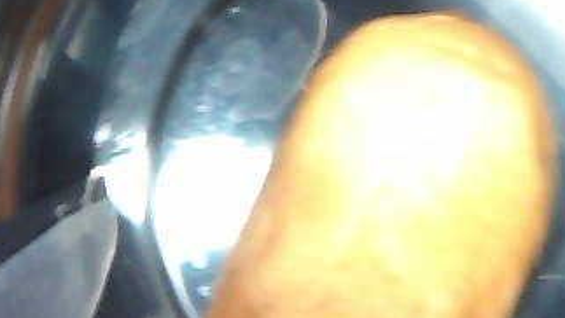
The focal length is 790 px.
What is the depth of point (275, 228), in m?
0.14
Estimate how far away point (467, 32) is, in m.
0.14
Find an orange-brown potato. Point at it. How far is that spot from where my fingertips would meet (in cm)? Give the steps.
Where the fingertips would meet: at (393, 196), depth ≈ 13.4 cm
Orange-brown potato: at (380, 222), depth ≈ 12.8 cm
Ahead = object depth − fingertip depth = 12.8 − 13.4 = -0.6 cm
Right of the fingertips ≈ -0.2 cm
Down from the fingertips ≈ 0.3 cm
Straight-line distance = √(ahead² + right² + down²) = √((-0.6)² + (-0.2)² + 0.3²) = 0.7 cm
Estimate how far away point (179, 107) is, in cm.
20.4
